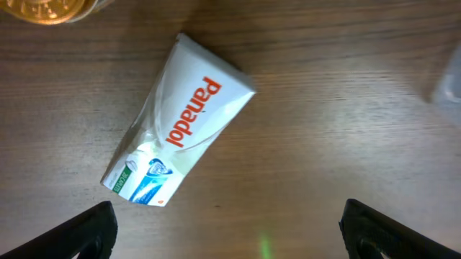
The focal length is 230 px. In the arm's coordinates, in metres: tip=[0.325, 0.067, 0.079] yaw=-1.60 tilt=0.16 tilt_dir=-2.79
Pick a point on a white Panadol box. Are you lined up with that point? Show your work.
White Panadol box: at (202, 92)
Spot straight below the gripper: (224, 129)
Error right in the image ~ -0.012 m
Error up in the image ~ 0.026 m
Image right, in the arm's axes = (cos(yaw), sin(yaw)) = (cos(-1.60), sin(-1.60)) = (-0.029, -1.000)
Image up, in the arm's axes = (-sin(yaw), cos(yaw)) = (1.000, -0.029)
Move = error right * image right + error up * image up = -0.012 * (-0.029, -1.000) + 0.026 * (1.000, -0.029) = (0.026, 0.011) m
New position = tip + move = (0.325, 0.067) + (0.026, 0.011) = (0.351, 0.078) m
Length of the move = sqrt(0.026**2 + 0.011**2) = 0.028 m
Lined up (within 0.02 m)? 0.028 >= 0.02, so no
